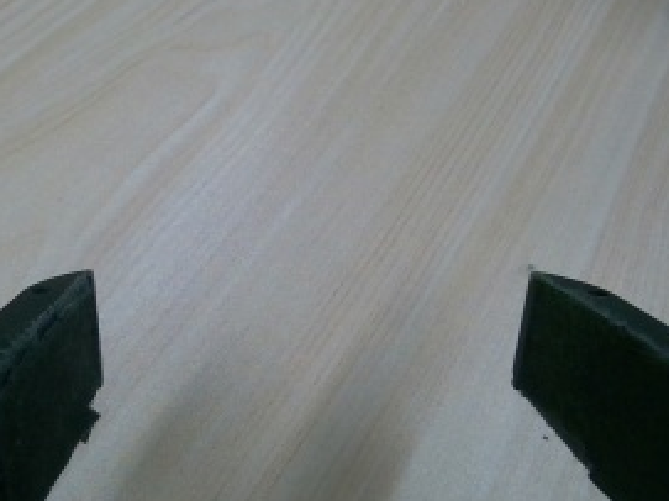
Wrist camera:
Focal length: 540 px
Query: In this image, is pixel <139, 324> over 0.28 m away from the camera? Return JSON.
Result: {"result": false}
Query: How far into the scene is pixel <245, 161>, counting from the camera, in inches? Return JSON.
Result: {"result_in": 6.3}
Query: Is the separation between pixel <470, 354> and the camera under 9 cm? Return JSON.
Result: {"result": false}
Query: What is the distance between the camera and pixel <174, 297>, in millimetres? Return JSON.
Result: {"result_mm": 137}
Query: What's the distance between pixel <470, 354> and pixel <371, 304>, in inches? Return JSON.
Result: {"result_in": 1.1}
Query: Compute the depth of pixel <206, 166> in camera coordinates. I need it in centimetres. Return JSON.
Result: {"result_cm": 15.8}
